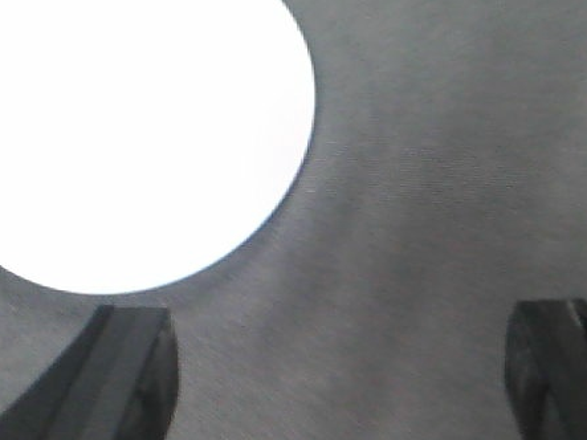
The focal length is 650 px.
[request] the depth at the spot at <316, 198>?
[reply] About 0.326 m from the camera.
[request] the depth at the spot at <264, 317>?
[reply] About 0.312 m from the camera.
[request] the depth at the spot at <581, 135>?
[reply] About 0.326 m from the camera.
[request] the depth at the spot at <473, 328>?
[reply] About 0.305 m from the camera.
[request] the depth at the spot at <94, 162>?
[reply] About 0.334 m from the camera.
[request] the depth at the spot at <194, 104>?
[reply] About 0.338 m from the camera.
